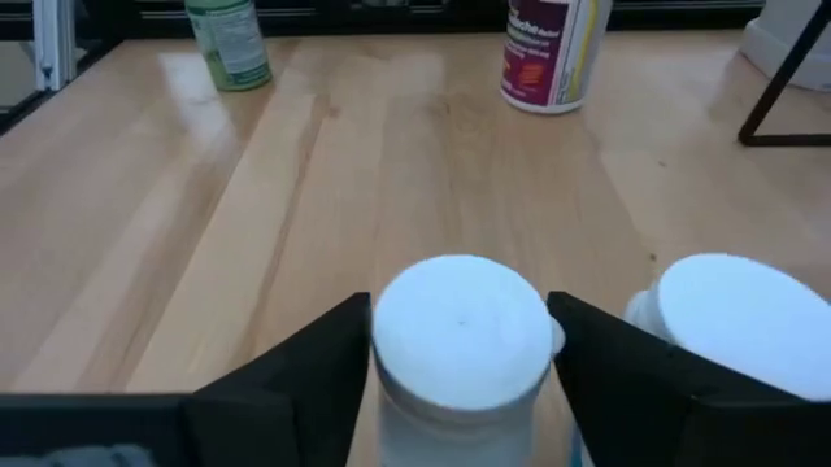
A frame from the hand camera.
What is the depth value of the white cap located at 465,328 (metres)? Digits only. 0.083
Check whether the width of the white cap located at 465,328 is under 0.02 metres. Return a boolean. False
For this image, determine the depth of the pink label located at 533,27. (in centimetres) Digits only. 27.1
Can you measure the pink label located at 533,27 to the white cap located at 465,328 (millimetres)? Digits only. 251
